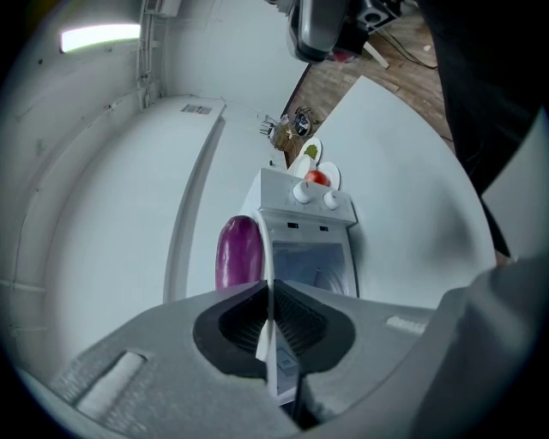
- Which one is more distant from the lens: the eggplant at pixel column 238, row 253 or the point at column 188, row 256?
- The point at column 188, row 256.
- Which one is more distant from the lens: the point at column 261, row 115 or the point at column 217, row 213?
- The point at column 261, row 115.
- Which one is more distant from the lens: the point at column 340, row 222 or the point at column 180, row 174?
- The point at column 180, row 174.
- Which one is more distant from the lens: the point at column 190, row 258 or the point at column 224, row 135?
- The point at column 224, row 135.
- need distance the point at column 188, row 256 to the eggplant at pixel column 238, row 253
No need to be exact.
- 123 cm.
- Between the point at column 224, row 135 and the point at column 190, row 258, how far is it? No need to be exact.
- 199 cm.
